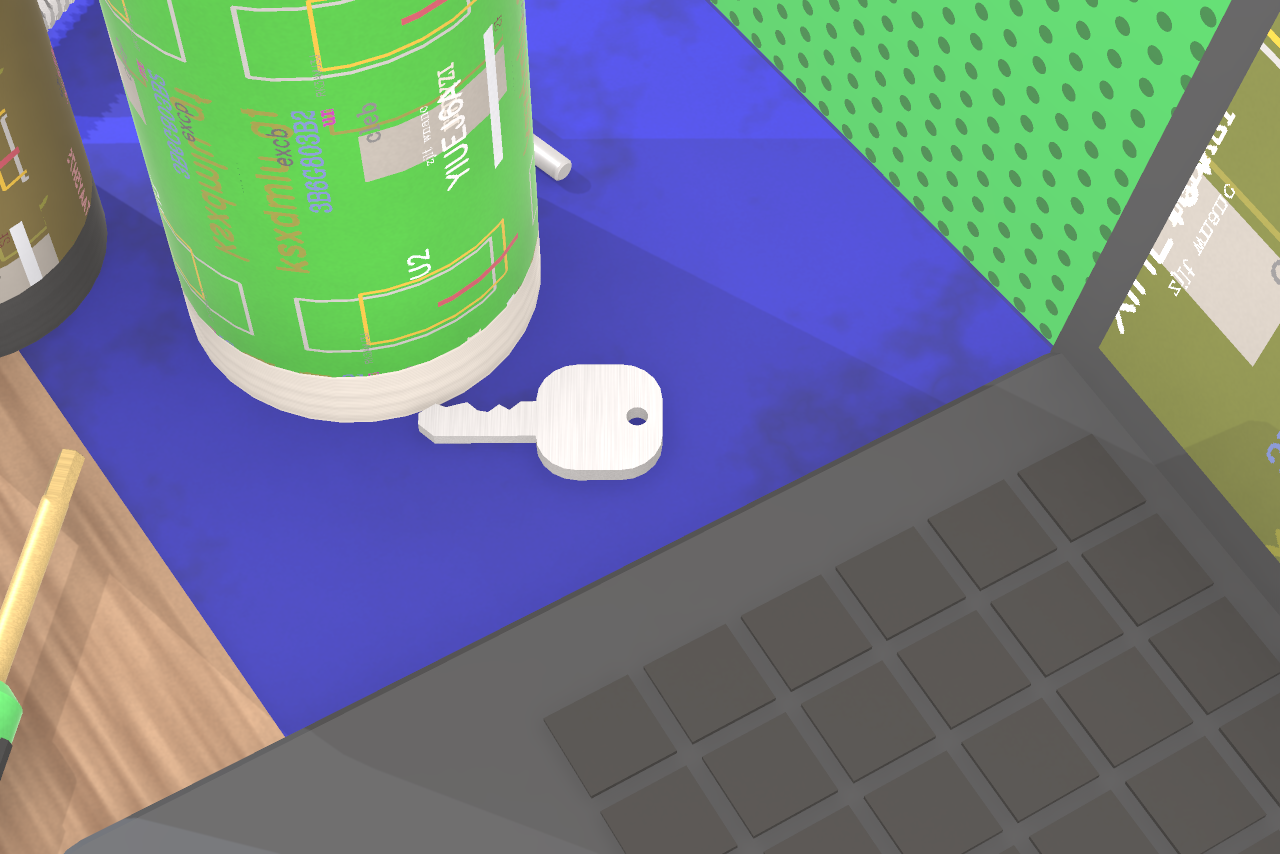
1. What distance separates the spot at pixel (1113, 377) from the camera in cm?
40.5
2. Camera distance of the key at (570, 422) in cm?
41.9
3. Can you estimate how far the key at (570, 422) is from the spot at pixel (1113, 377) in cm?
9.8
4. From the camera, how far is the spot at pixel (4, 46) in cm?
38.0
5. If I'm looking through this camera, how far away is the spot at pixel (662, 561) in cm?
39.2
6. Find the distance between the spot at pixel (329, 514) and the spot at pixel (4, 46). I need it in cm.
9.9
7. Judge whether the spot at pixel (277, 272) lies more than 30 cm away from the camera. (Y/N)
Y
